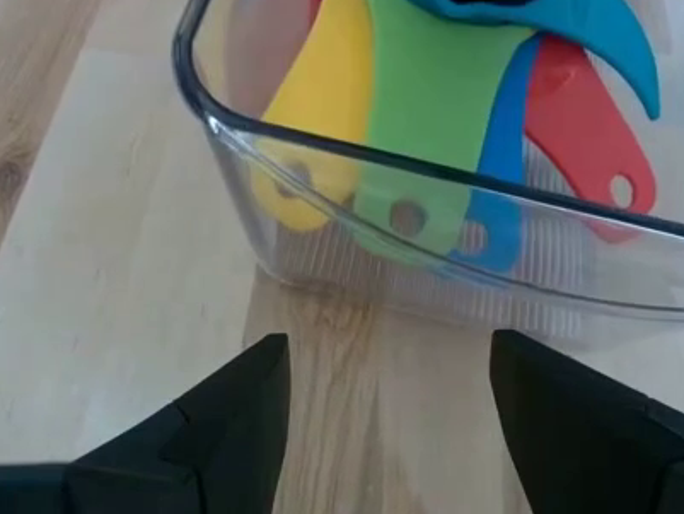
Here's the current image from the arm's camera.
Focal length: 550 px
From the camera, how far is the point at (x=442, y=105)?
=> 0.148 m
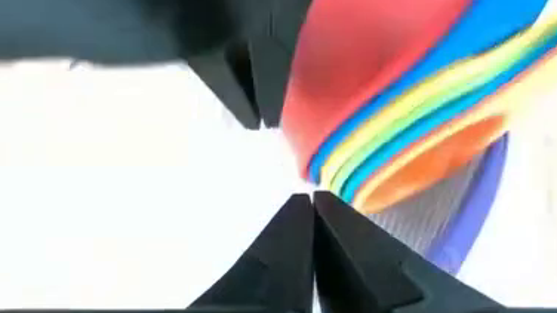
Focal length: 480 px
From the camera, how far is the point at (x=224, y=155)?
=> 0.221 m
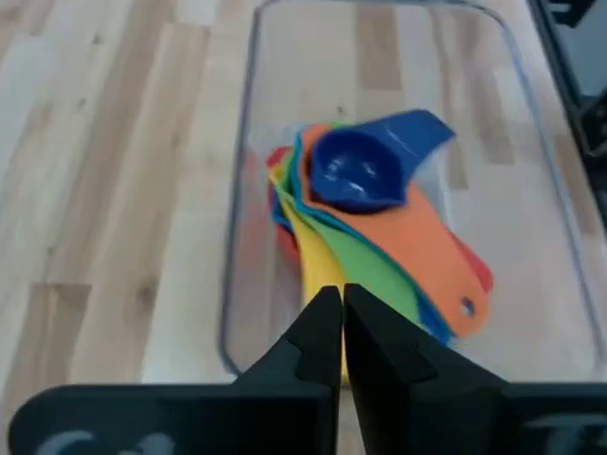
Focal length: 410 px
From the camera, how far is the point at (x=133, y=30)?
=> 0.382 m
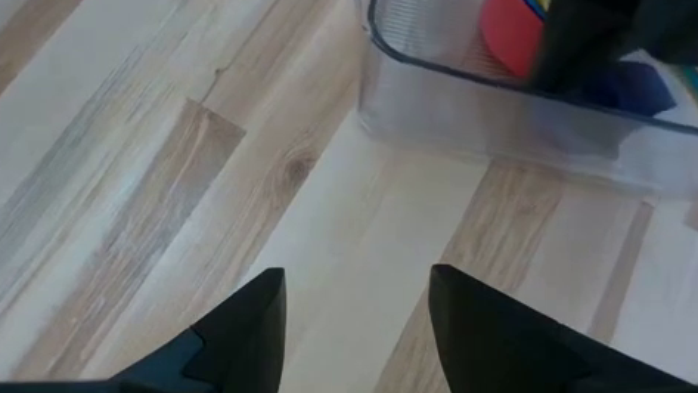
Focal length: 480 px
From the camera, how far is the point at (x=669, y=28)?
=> 0.148 m
